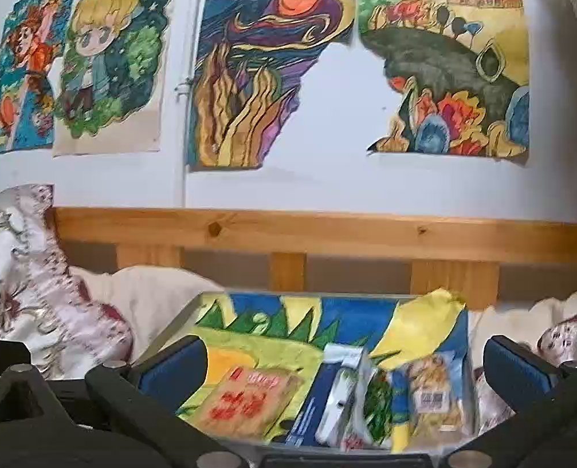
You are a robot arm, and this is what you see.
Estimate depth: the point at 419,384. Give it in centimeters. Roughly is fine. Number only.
35

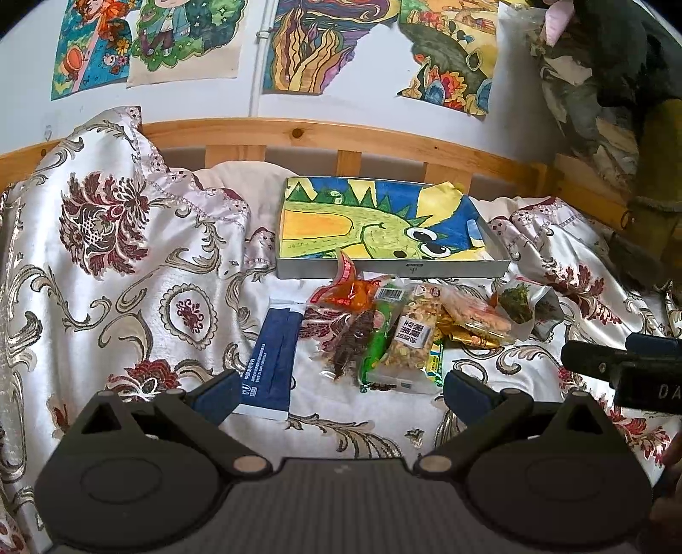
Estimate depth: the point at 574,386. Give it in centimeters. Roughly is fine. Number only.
25

